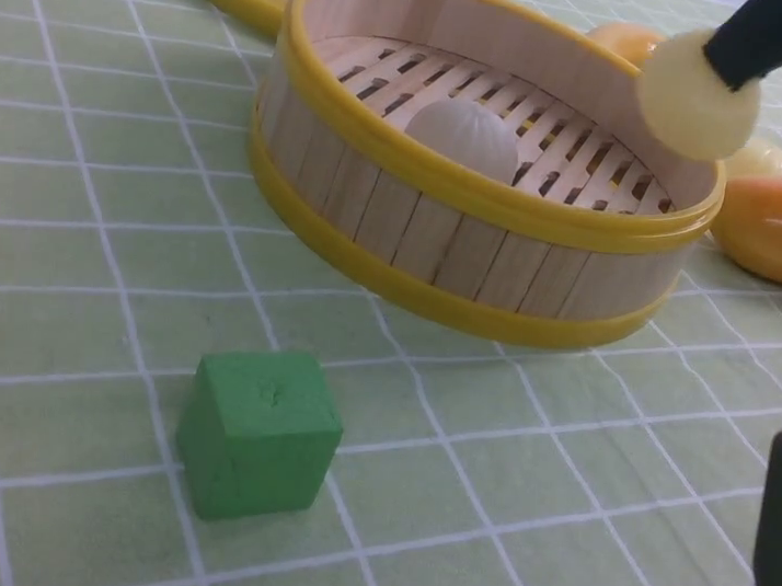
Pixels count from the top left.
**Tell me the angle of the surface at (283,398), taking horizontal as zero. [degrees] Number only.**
2

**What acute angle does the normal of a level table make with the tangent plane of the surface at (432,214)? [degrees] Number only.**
4

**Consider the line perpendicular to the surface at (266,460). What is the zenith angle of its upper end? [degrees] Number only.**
88

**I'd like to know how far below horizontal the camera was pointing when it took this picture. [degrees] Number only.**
35

